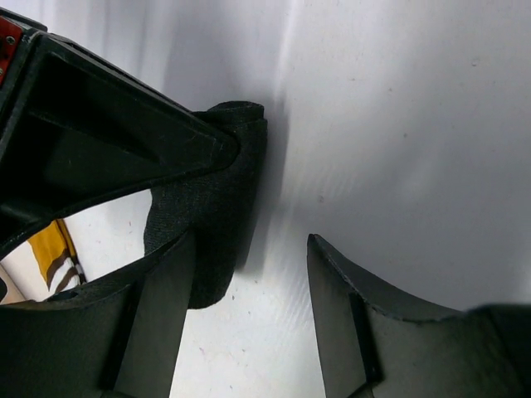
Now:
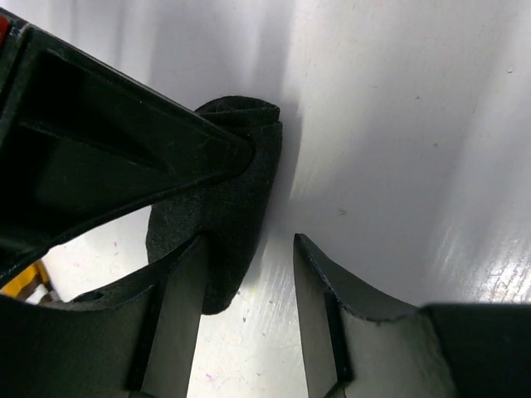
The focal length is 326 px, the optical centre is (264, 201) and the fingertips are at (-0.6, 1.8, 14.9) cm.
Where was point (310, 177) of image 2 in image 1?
[297, 169]
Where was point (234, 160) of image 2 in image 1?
[220, 154]
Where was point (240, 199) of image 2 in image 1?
[225, 186]
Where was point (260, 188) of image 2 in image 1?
[244, 177]
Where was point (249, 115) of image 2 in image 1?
[235, 113]
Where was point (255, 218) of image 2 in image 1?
[241, 205]
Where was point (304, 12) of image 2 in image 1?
[294, 12]
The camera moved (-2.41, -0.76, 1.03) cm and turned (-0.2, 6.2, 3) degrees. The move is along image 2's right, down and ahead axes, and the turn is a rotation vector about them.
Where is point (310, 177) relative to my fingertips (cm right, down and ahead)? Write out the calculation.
Same point in image 1: (297, 169)
Lens distortion: small
With the camera's turn undone = (297, 169) rotated by (0.2, -6.2, -3) degrees = (260, 167)
Disparity in x = 260 - 310 = -50 px
Pixels from centre = 260 - 264 = -4 px
Depth = (focal length * move right - pixels from centre * move ahead) / disparity = (326 * (-2.41) - (-4) * 1.03) / (-50) = (-785.66 - (-4.12)) / (-50) = -781.54 / (-50) = 15.6 cm
Right of the camera = (x - centre x) * depth / focal length = (310 - 264) * 15.6 / 326 = 2.2 cm
Down from the camera = (y - centre y) * depth / focal length = (177 - 201) * 15.6 / 326 = -1.1 cm
Offset = (right, down, depth) - fingertips = (2.2, -1.1, 15.6) - (-0.6, 1.8, 14.9) = (2.8, -2.9, 0.7) cm
If I closed now, would that point be between the fingertips? no
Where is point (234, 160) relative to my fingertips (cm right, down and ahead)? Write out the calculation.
Same point in image 1: (220, 154)
Lens distortion: small
With the camera's turn undone = (220, 154) rotated by (0.2, -6.2, -3) degrees = (181, 155)
Disparity in x = 181 - 234 = -53 px
Pixels from centre = 181 - 264 = -83 px
Depth = (focal length * move right - pixels from centre * move ahead) / disparity = (326 * (-2.41) - (-83) * 1.03) / (-53) = (-785.66 - (-85.49)) / (-53) = -700.17 / (-53) = 13.2 cm
Right of the camera = (x - centre x) * depth / focal length = (234 - 264) * 13.2 / 326 = -1.2 cm
Down from the camera = (y - centre y) * depth / focal length = (160 - 201) * 13.2 / 326 = -1.7 cm
Offset = (right, down, depth) - fingertips = (-1.2, -1.7, 13.2) - (-0.6, 1.8, 14.9) = (-0.6, -3.5, -1.7) cm
If I closed now, would that point be between the fingertips? no
